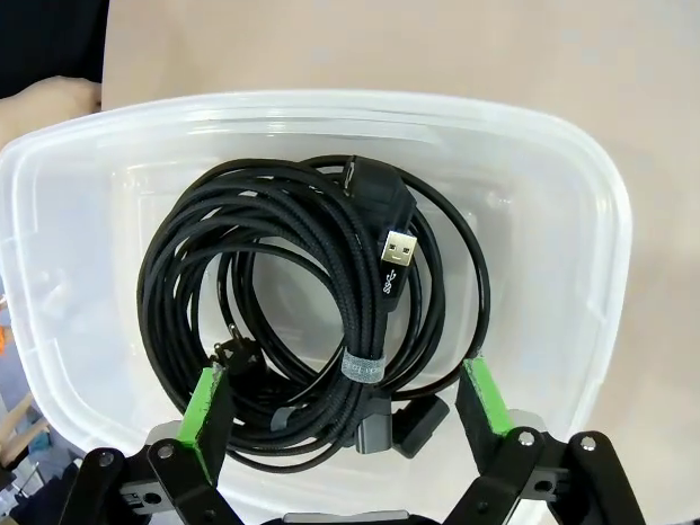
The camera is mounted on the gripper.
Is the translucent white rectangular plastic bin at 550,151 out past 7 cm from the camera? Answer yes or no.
Yes.
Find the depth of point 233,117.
14.0 cm.
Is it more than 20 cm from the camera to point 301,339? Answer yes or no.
Yes.
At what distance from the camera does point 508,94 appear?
21.1 cm.
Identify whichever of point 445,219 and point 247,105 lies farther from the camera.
Point 445,219.
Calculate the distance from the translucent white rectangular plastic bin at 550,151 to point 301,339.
20.8 cm.
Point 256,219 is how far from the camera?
19.9 cm.
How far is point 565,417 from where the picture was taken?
13.5 cm.
